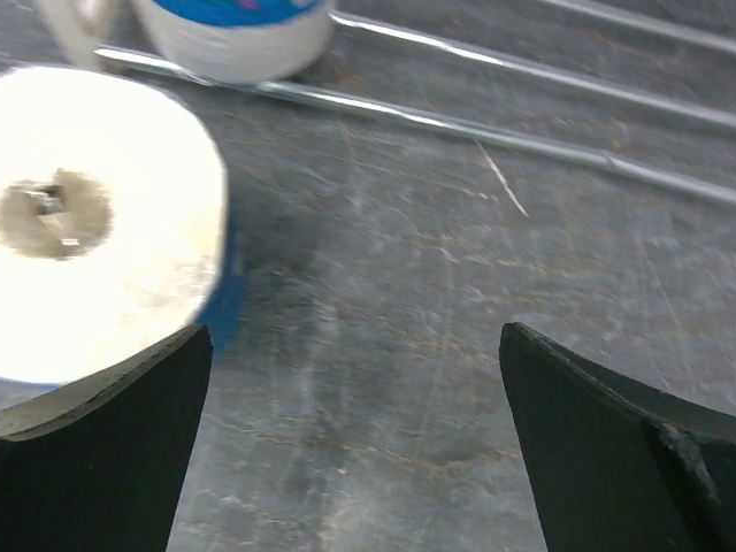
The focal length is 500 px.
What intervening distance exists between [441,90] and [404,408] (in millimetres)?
197

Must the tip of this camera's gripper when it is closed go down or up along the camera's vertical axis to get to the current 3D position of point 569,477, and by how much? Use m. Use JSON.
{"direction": "down", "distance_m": 0.024}

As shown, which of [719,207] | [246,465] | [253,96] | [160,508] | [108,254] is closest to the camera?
[160,508]

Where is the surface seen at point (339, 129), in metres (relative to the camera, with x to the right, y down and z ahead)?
(-0.017, -0.087, 0.296)

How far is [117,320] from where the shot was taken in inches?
5.91

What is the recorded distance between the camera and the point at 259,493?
0.237 meters

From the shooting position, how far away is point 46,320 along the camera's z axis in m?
0.147

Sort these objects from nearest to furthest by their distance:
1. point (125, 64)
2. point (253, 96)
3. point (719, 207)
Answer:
point (125, 64), point (253, 96), point (719, 207)

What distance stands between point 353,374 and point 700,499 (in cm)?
20.3

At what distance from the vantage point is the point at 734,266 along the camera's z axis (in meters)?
0.315

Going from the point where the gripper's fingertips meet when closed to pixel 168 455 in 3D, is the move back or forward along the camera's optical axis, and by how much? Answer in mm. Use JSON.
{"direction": "back", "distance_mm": 35}

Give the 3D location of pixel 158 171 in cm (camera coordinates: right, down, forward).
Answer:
(-7.1, -3.5, 16.5)

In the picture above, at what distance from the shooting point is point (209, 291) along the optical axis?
158 mm

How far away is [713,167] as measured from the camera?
13.13 inches

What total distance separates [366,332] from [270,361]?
0.052 metres

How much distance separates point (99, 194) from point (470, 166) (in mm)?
212

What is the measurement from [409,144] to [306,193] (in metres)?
0.071

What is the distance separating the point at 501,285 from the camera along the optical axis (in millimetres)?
286

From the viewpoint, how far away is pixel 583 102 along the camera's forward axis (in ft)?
1.082

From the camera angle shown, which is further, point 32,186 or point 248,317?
point 248,317

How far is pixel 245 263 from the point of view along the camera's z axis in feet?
0.873

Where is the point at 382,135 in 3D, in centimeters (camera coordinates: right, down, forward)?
(0.9, -8.5, 30.0)

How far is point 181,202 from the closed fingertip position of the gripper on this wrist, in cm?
7.3

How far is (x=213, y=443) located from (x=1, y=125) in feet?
0.525

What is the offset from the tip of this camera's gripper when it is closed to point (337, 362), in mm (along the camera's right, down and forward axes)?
(-12, 28, 110)

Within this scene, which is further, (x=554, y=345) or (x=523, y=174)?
(x=523, y=174)
